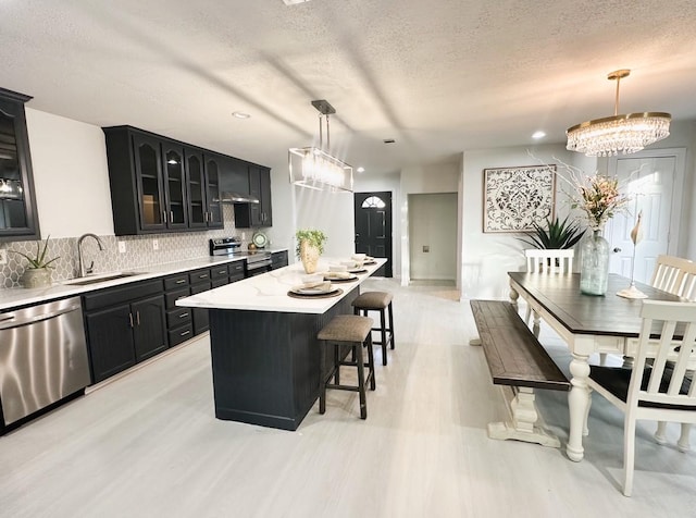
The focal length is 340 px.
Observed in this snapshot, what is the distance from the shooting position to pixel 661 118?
2.37 metres

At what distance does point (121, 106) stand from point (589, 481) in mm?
4113

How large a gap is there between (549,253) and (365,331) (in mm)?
2431

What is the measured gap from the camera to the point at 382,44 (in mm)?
1958

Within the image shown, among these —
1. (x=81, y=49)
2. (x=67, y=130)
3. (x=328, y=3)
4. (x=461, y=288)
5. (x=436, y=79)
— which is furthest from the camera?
(x=461, y=288)

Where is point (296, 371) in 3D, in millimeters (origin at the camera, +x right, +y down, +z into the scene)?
(-341, 742, 2236)

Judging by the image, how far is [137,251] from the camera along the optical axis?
3877 millimetres

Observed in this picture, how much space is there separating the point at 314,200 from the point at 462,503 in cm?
654

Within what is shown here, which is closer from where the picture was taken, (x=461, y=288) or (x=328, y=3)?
(x=328, y=3)

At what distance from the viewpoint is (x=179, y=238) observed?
4.50 m

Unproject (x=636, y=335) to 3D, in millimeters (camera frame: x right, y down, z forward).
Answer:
(1442, 383, 1694)

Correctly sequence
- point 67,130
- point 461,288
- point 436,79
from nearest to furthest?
point 436,79
point 67,130
point 461,288

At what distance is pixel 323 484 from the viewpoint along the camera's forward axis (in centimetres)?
175

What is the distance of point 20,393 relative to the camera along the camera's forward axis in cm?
229

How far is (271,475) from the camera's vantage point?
183cm

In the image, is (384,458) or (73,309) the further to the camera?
(73,309)

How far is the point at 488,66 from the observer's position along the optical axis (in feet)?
7.48

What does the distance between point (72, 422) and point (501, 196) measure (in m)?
5.37

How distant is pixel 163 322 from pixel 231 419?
5.29ft

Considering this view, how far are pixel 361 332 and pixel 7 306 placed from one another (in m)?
2.29

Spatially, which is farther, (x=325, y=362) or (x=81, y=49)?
(x=325, y=362)

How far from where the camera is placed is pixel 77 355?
8.66ft

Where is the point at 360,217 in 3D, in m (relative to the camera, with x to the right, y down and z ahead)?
(0.28, -0.94, 7.62)
